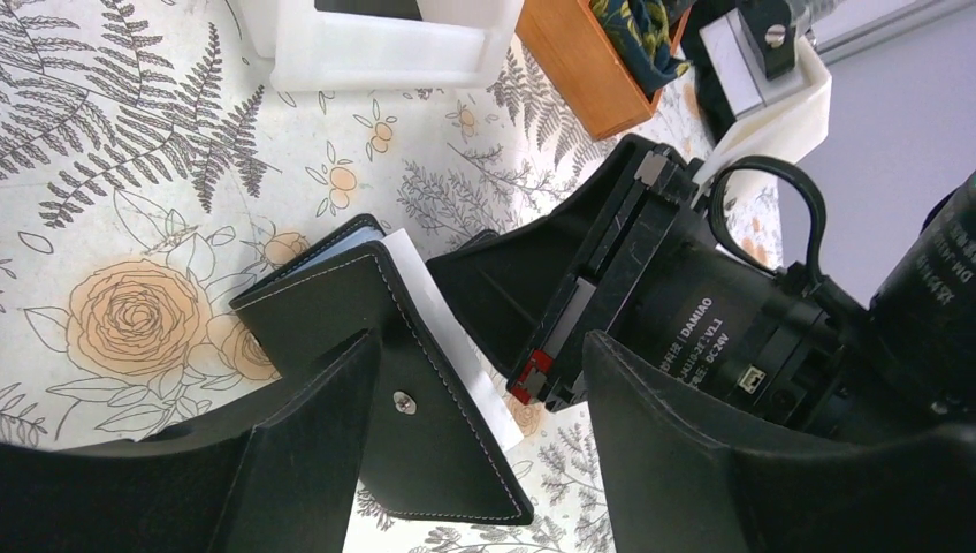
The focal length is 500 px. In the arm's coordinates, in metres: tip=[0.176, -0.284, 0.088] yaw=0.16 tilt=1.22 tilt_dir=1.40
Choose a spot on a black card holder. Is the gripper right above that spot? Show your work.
Black card holder: pixel (435, 475)
Spot straight below the gripper: (349, 358)
Offset right in the picture ≈ -0.003 m
Offset up in the picture ≈ -0.040 m
Picture right, in the arm's axes = (cos(yaw), sin(yaw)) = (cos(0.16), sin(0.16)) = (0.987, 0.159)
Picture up, in the arm's axes = (-sin(yaw), cos(yaw)) = (-0.159, 0.987)
Move = offset right × picture right + offset up × picture up = -0.003 × (0.987, 0.159) + (-0.040) × (-0.159, 0.987) = (0.003, -0.040) m
Goal = tip + move = (0.176, -0.284) + (0.003, -0.040) = (0.179, -0.324) m
Length of the move = √(0.003² + (-0.040)²) = 0.040 m
Lined up (within 0.02 m)? 0.040 ≥ 0.02, so no
